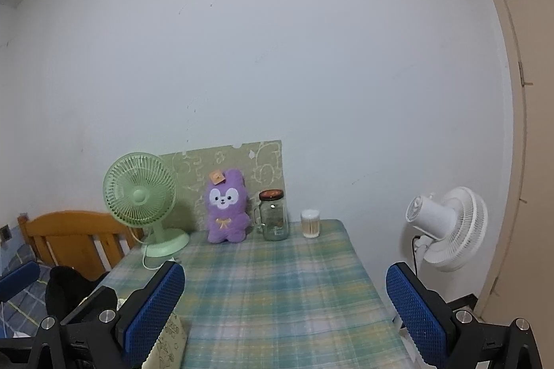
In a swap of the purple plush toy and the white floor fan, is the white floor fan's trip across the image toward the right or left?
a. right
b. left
b
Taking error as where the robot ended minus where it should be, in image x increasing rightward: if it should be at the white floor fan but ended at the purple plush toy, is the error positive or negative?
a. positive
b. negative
b
